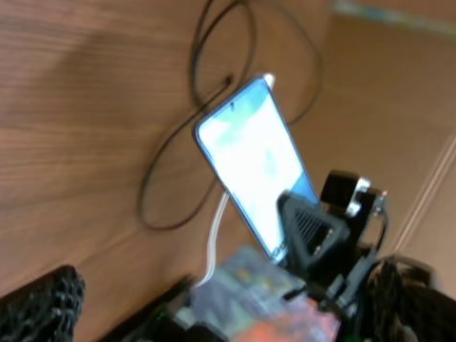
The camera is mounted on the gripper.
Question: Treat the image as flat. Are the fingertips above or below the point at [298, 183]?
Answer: Below.

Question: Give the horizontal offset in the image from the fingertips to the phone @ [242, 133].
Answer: 1cm right.

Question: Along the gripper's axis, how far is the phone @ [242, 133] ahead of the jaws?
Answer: 16cm.

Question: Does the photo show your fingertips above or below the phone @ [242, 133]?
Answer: Below.

